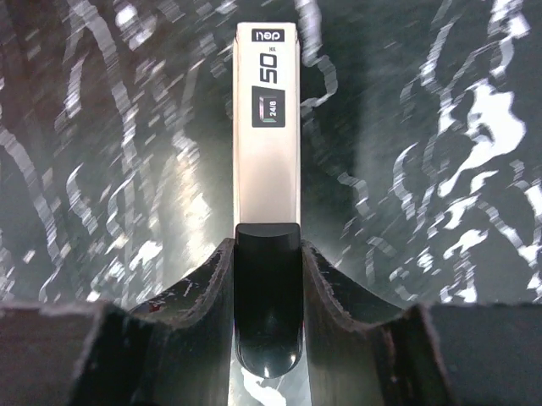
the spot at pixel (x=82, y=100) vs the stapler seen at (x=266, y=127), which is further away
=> The spot at pixel (x=82, y=100).
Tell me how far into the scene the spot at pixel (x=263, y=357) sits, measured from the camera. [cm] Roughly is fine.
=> 14 centimeters.
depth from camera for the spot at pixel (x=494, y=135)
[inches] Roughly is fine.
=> 7 inches.
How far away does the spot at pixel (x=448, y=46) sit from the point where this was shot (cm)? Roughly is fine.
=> 16 centimeters.
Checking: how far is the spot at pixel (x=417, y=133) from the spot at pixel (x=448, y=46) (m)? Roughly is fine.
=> 0.04 meters.
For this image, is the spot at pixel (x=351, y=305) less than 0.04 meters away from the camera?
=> No.
